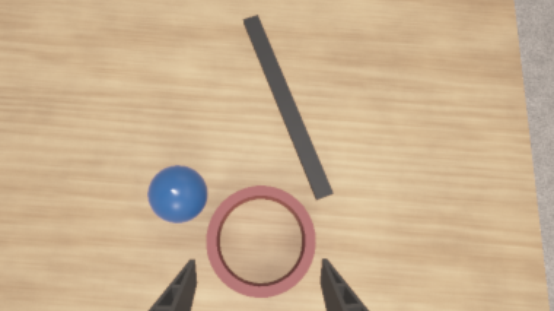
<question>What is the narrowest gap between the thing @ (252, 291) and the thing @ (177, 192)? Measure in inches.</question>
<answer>about 0.4 inches</answer>
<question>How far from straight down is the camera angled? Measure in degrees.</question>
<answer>about 17°</answer>
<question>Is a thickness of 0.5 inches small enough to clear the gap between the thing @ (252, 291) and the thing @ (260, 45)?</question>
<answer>yep</answer>
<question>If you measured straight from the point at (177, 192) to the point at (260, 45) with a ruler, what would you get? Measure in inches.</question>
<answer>about 7.1 inches</answer>
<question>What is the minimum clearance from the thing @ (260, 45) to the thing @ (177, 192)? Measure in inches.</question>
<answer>about 3.6 inches</answer>
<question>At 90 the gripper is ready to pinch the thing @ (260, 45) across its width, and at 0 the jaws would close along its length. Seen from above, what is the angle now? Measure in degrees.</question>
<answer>about 70°</answer>
